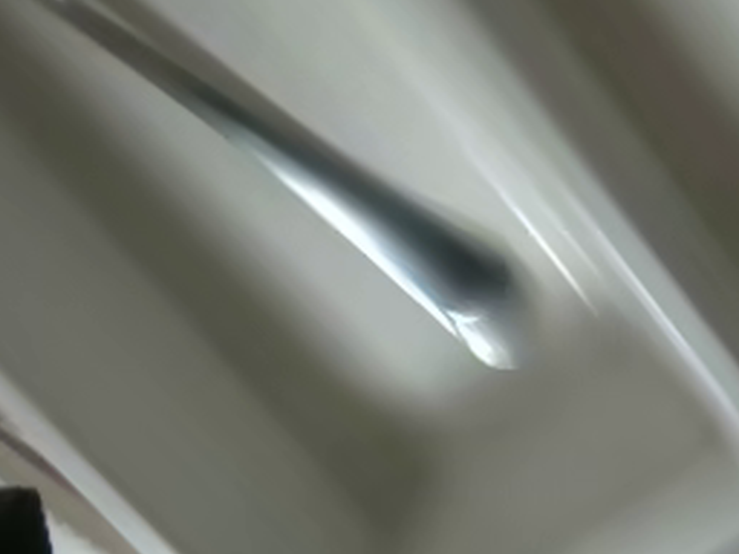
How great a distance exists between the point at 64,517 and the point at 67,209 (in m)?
0.08

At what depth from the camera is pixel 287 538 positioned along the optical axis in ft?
0.67

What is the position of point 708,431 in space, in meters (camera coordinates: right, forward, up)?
(0.070, 0.193, -0.031)

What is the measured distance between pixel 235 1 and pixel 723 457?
0.439 ft

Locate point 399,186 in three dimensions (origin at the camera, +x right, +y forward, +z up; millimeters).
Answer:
(7, 200, 20)

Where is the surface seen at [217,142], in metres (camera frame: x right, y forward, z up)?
(-0.032, 0.198, 0.029)

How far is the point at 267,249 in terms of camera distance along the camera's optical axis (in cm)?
20.5

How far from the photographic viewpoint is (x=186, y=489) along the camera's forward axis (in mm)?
187

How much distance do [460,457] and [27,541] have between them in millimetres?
136

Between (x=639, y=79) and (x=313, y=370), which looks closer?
(x=639, y=79)

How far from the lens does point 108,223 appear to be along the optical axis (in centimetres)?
20.2

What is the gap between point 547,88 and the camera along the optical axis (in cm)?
18.9

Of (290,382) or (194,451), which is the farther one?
(290,382)

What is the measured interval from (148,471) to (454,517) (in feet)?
0.25

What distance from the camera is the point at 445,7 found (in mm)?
185

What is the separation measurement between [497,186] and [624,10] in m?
0.04

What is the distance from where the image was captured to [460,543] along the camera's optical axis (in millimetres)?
217

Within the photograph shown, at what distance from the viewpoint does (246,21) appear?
7.44 inches

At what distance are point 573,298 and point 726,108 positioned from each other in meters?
0.05

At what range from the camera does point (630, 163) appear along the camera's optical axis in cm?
19.2

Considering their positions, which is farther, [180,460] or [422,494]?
[422,494]
